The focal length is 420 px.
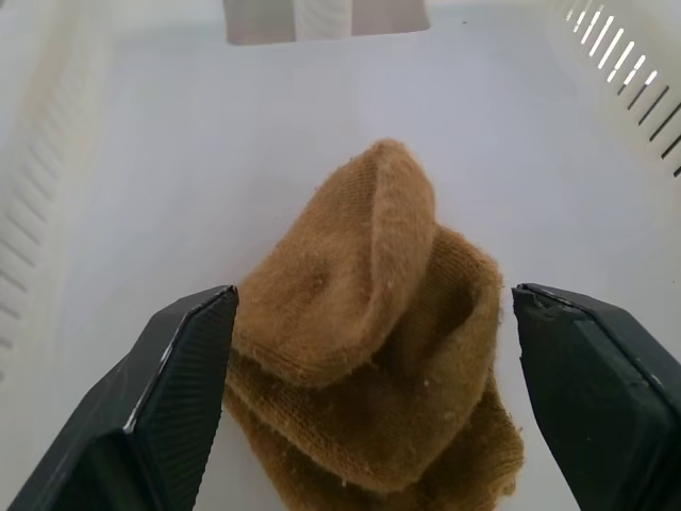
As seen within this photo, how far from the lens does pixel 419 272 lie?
9.9 centimetres

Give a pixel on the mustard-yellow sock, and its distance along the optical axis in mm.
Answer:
(366, 350), 93 mm

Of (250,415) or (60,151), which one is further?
(60,151)

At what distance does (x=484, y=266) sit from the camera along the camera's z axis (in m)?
0.101

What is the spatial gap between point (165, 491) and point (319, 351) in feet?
0.138

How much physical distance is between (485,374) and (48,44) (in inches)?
7.64

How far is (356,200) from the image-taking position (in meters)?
0.122

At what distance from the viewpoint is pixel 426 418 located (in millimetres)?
94

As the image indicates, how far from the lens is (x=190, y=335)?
0.238ft

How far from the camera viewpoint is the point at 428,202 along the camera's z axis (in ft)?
0.343

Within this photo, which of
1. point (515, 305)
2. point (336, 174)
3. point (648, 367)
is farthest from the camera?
point (336, 174)

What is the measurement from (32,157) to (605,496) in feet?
0.607

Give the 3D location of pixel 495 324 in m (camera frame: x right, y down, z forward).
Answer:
(0.037, 0.016, 0.096)

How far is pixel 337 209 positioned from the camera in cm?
12.7

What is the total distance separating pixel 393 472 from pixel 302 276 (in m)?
0.053

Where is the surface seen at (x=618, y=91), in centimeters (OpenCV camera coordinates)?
(13.1, -7.6, 19.1)

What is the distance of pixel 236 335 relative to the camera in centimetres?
10.4
